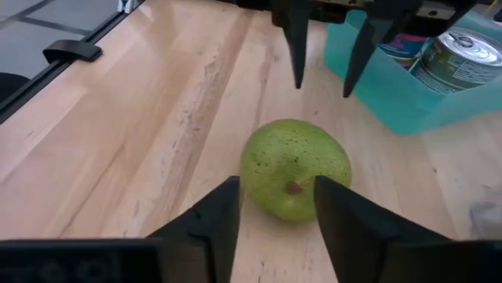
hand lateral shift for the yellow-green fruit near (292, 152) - Right 1.5 centimeters
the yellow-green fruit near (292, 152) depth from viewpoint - 16.5 centimeters
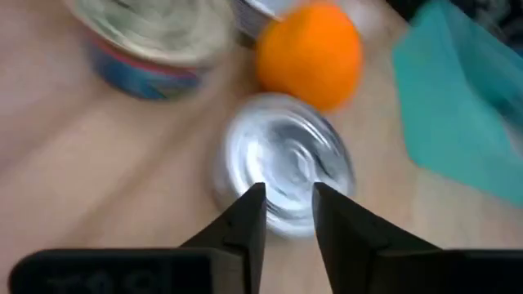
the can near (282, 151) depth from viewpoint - 15.0 centimeters
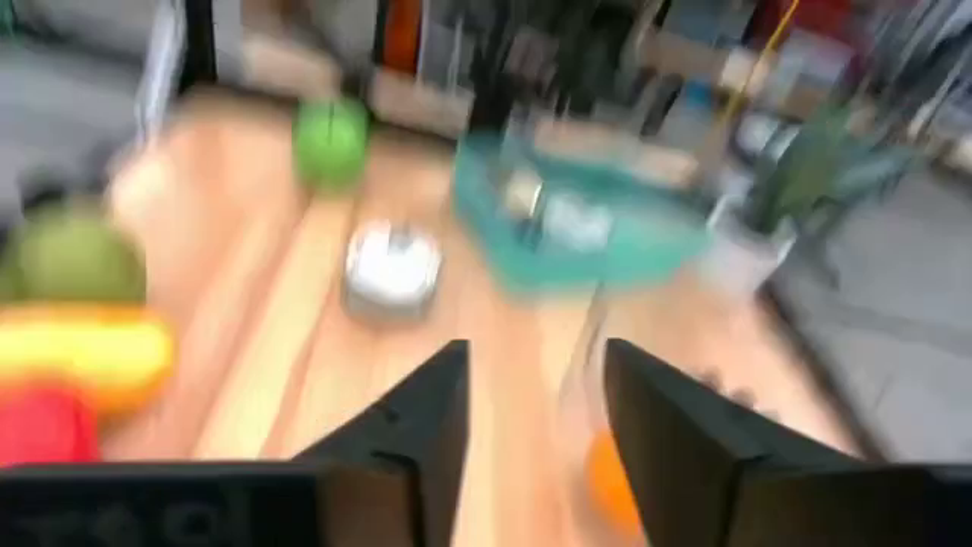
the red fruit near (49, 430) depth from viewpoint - 23.9 centimeters
